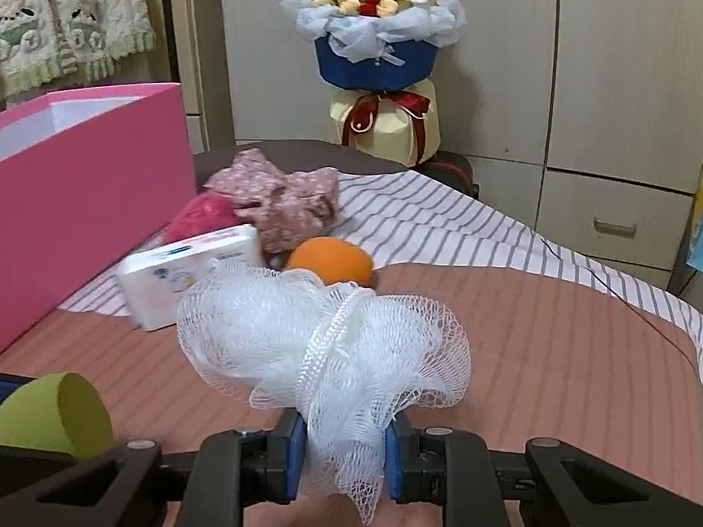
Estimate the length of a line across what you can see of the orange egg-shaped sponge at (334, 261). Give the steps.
Real span ~ 4.5 cm
Edges: (298, 247), (371, 276)
Apparent span = sqrt((371 - 298)**2 + (276 - 247)**2) = 79 px
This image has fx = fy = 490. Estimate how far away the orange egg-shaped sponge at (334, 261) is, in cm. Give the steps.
Distance from the camera = focal length * real span / apparent span = 490 * 4.5 / 79 = 27.9 cm
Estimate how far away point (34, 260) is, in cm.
26.7
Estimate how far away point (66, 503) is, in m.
0.071
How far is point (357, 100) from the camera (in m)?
0.756
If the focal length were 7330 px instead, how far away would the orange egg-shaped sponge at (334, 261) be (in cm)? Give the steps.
Distance from the camera = focal length * real span / apparent span = 7330 * 4.5 / 79 = 417.5 cm
